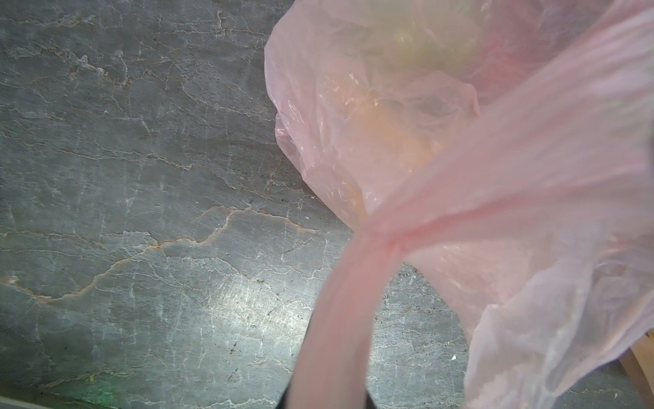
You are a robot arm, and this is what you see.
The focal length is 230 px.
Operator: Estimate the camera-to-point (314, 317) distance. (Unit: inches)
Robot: 8.2
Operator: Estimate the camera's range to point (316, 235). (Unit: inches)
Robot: 8.6
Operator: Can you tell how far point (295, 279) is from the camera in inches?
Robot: 8.4
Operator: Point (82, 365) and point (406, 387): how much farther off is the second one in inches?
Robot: 2.1
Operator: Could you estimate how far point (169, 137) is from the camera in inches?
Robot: 7.7
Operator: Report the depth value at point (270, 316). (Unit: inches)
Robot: 8.2
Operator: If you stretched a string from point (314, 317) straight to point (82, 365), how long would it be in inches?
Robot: 7.2
